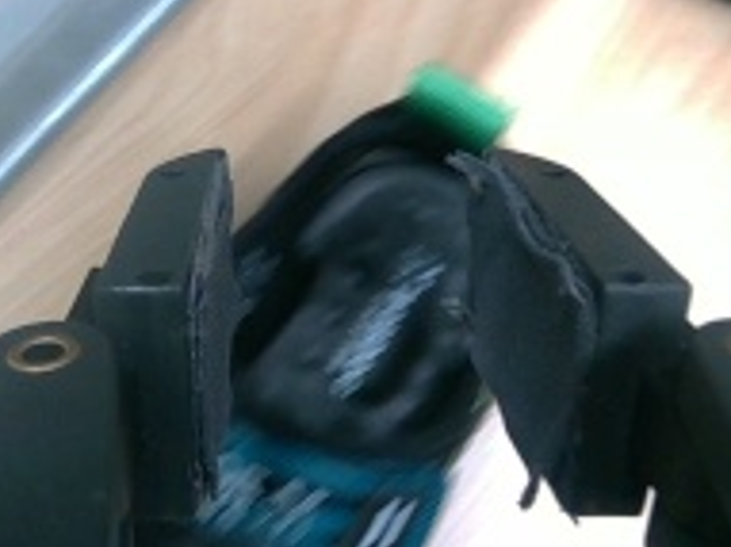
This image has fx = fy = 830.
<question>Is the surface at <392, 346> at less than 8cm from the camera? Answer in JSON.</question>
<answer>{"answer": false}</answer>
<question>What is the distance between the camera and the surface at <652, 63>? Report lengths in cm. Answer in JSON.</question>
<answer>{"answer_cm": 27.0}</answer>
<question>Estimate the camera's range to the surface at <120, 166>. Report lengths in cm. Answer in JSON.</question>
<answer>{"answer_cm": 23.0}</answer>
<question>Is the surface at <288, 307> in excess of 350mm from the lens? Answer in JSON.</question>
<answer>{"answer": false}</answer>
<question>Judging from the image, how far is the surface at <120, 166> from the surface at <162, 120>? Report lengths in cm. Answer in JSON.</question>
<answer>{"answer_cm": 1.9}</answer>
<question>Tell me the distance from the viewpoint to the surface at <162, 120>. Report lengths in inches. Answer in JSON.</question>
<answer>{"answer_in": 9.3}</answer>
